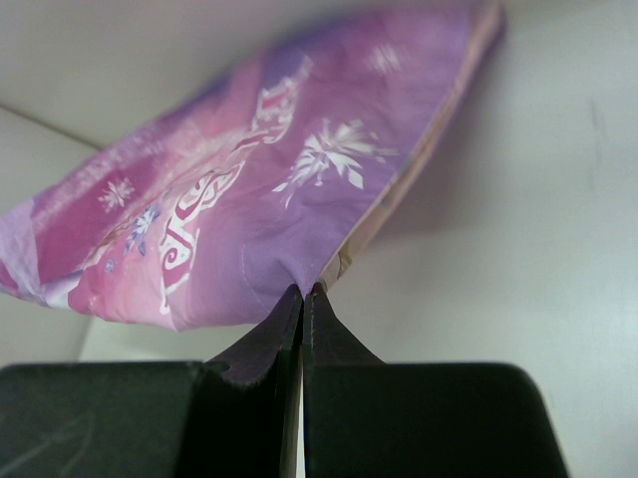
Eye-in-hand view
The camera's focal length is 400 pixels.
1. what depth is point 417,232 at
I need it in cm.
Its depth is about 33.7 cm.
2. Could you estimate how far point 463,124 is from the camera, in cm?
Looks like 33.9 cm.
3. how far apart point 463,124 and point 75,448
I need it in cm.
roughly 36.0 cm
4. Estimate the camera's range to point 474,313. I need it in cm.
The camera is 28.4 cm from point 474,313.
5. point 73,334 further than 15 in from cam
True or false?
True.
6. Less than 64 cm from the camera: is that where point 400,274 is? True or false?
True.
